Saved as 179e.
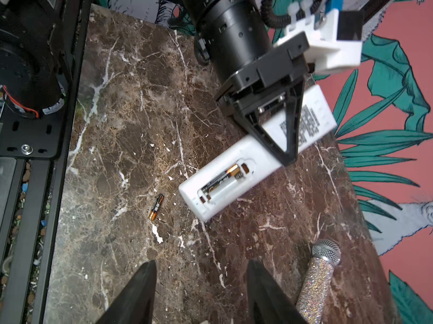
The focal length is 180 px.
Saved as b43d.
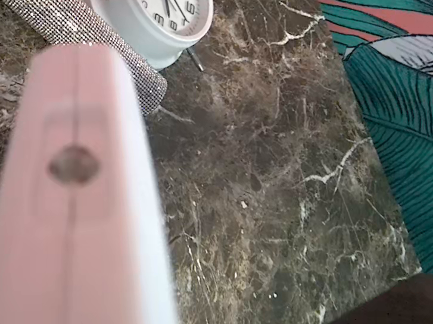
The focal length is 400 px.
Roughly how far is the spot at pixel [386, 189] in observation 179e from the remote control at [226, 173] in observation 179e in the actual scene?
Around 56.8 centimeters

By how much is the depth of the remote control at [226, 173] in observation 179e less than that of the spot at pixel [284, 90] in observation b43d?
32.7 centimeters

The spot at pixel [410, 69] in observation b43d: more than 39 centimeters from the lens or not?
Yes

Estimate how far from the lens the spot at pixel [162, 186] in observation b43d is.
Around 34.7 centimeters

